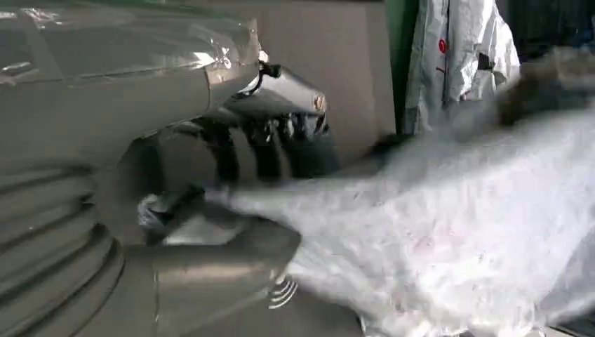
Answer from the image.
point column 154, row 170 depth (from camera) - 17.5 cm.
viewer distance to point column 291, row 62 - 24.4 cm.
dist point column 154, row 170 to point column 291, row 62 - 13.6 cm.
